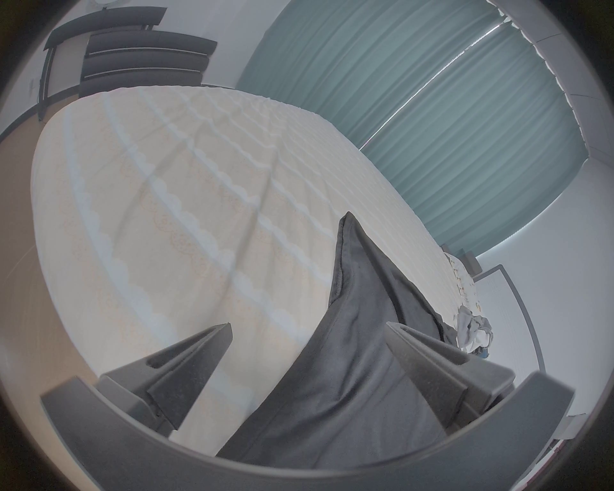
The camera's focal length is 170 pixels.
Along the camera's viewing axis, point [413, 253] is 53 cm out.
Along the camera's viewing axis, point [273, 218] is 21 cm out.
Along the camera's viewing axis, point [314, 253] is 22 cm out.
